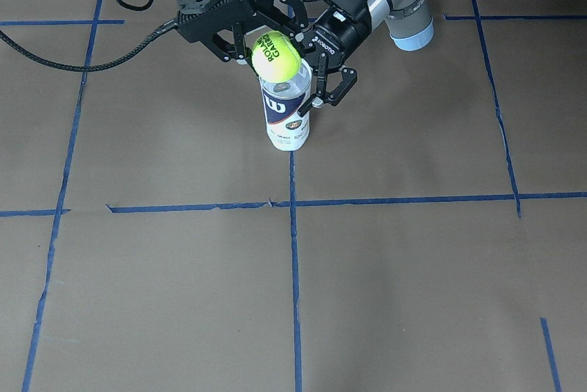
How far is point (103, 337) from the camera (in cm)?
73.2
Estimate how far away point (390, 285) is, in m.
0.783
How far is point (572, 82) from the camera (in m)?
0.964
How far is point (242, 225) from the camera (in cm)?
81.4
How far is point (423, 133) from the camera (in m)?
0.904
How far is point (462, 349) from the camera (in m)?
0.751
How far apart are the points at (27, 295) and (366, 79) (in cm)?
68.9
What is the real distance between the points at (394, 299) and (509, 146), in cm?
36.0
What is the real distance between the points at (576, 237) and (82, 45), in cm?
99.5
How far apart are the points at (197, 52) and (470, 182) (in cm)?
58.3
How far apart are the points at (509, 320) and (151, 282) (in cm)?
58.1
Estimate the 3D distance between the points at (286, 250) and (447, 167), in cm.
32.9
